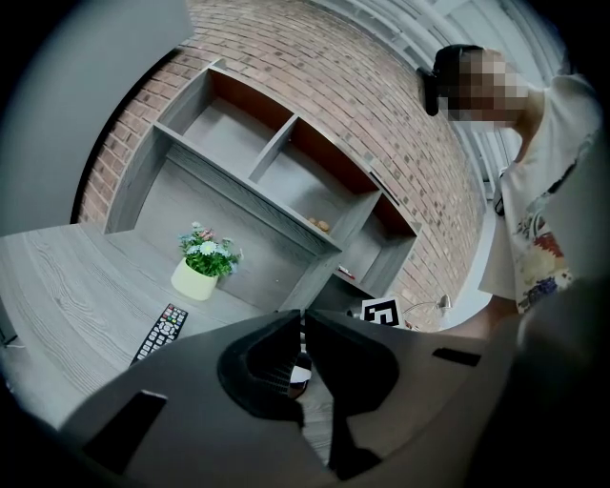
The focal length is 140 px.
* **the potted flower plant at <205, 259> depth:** 324 mm
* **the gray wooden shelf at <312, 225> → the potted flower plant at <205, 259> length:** 285 mm
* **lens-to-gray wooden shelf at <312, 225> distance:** 346 mm
